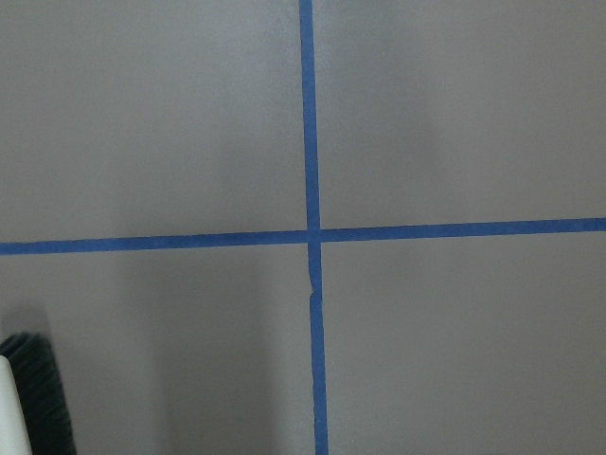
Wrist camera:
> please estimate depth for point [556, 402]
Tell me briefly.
I'd say 32.7 centimetres.
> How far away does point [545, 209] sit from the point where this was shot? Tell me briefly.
32.9 centimetres from the camera.
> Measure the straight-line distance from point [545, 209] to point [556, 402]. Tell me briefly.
Best guess: 14.5 centimetres.
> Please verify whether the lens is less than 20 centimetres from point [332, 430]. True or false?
false
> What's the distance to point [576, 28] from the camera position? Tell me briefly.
Estimated at 32.9 centimetres.
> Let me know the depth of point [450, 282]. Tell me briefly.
Somewhere near 33.1 centimetres.
